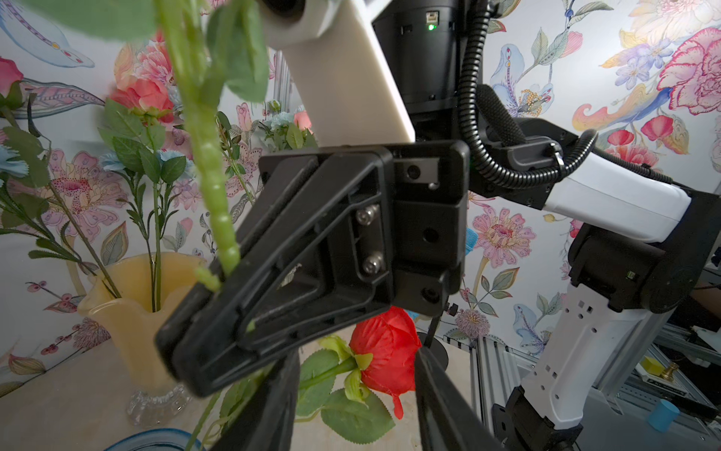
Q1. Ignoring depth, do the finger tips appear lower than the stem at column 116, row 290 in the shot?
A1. Yes.

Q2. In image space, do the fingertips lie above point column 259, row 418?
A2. Yes.

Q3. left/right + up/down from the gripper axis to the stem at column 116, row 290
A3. 13.3 in to the left, then 6.1 in down.

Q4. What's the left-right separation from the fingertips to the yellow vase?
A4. 10.8 in to the left.

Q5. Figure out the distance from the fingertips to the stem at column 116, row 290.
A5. 16.9 in.

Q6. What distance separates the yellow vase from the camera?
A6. 11.9 in.

